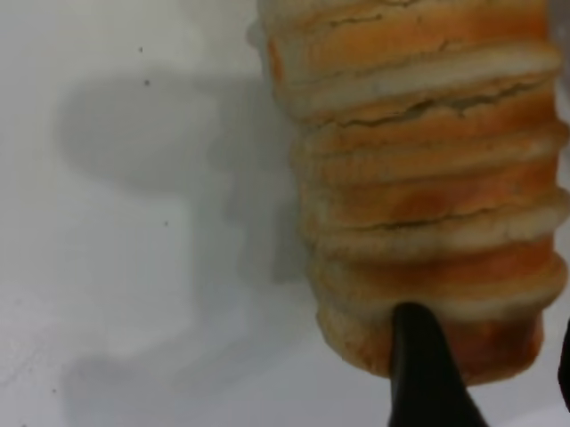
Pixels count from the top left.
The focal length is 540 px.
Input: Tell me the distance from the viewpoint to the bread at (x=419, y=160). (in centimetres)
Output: Estimated at 10.5 centimetres.
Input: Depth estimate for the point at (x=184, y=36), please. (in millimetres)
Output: Maybe 143 millimetres.
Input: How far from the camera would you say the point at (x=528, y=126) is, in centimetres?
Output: The point at (x=528, y=126) sits about 10.8 centimetres away.
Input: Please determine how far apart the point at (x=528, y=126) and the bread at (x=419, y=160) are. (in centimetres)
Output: My estimate is 2.3 centimetres.
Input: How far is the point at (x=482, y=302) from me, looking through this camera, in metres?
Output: The camera is 0.108 metres from the point at (x=482, y=302).
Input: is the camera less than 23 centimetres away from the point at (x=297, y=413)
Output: yes
